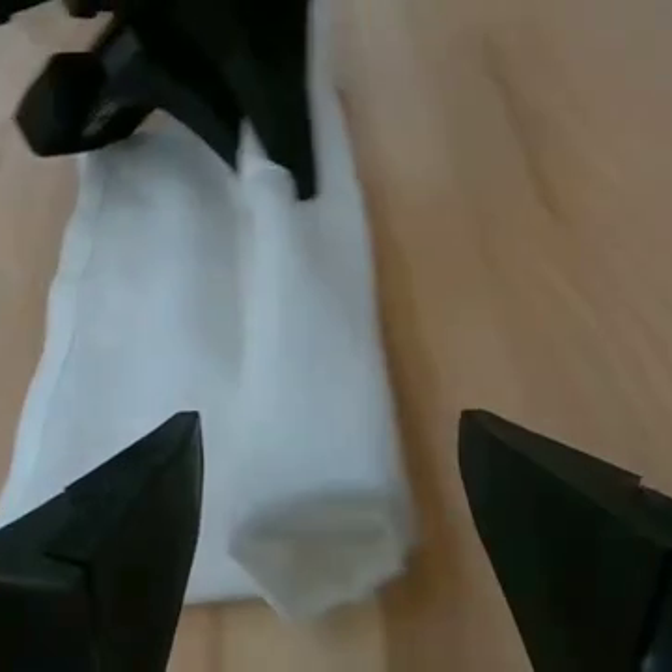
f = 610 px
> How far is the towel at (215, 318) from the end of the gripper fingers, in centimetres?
about 12.7 centimeters
